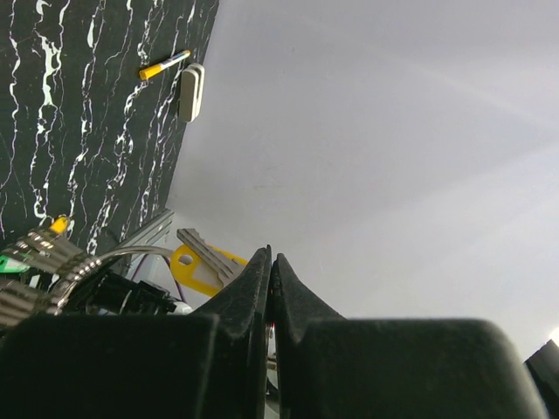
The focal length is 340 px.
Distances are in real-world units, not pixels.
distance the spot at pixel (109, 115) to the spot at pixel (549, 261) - 88.7cm
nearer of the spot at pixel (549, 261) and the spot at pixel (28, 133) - the spot at pixel (28, 133)
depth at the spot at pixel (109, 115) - 43.7cm
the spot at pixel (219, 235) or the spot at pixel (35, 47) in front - the spot at pixel (35, 47)
